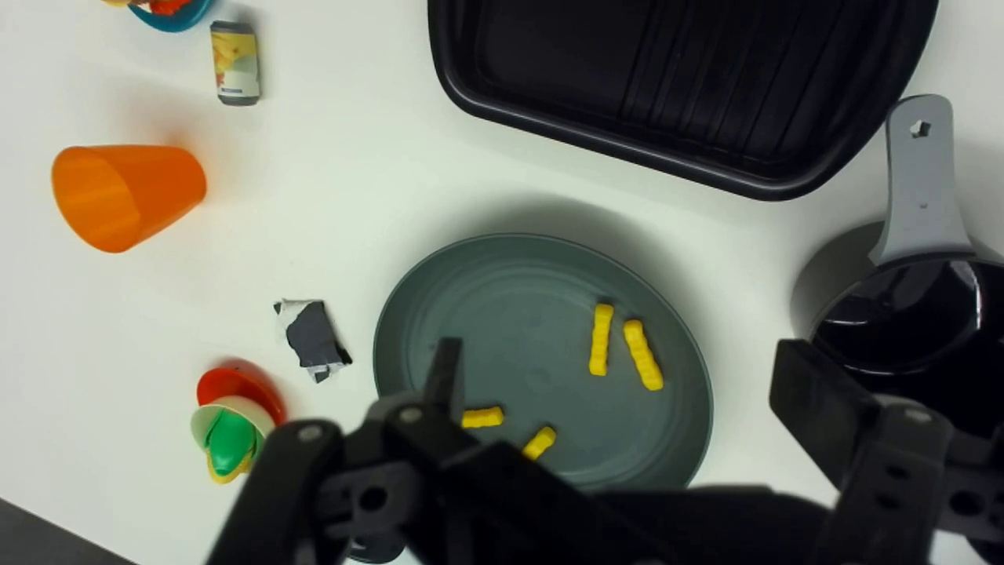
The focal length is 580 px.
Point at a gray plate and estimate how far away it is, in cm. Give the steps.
Pixel: (507, 289)
Endpoints: (401, 282), (710, 427)
Size in the image = sqrt((710 - 401)**2 + (427 - 282)**2) = 341 px
Actual size ~ 24.1 cm
Depth = focal length * actual size / size in the image = 580 * 24.1 / 341 = 41.0 cm
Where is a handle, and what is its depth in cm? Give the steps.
Pixel: (925, 230)
Endpoints: (902, 101), (921, 254)
Size in the image = sqrt((921 - 902)**2 + (254 - 101)**2) = 154 px
Actual size ~ 7.4 cm
Depth = focal length * actual size / size in the image = 580 * 7.4 / 154 = 27.9 cm
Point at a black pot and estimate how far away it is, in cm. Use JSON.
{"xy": [897, 307], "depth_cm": 35.8}
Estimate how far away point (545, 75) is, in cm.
36.8
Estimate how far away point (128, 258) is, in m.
0.563
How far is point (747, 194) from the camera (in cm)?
33.4
